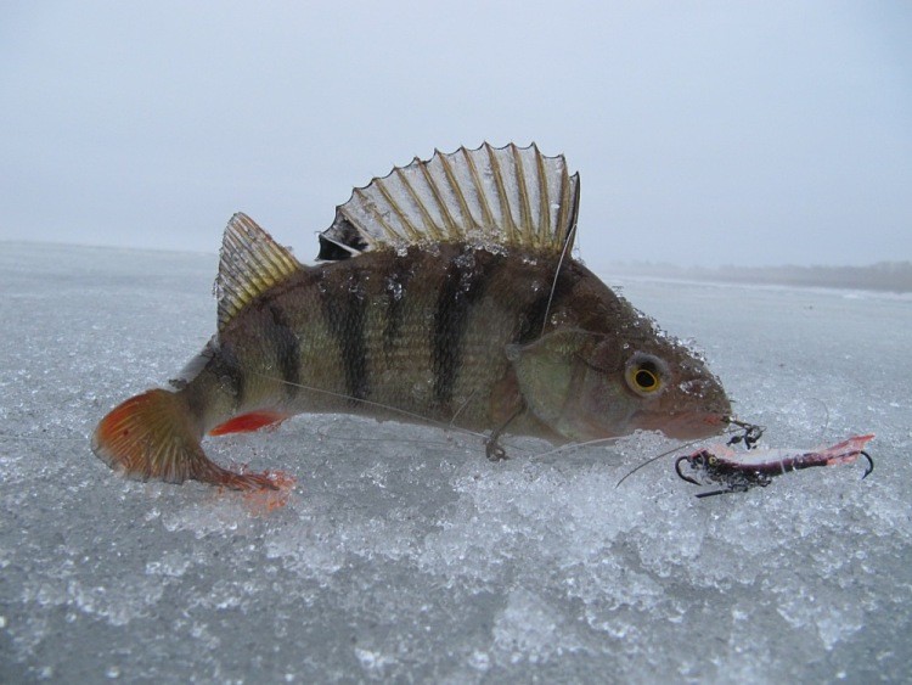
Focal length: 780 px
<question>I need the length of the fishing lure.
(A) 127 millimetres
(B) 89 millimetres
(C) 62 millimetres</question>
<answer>C</answer>
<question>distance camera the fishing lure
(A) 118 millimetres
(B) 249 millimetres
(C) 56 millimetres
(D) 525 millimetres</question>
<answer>B</answer>
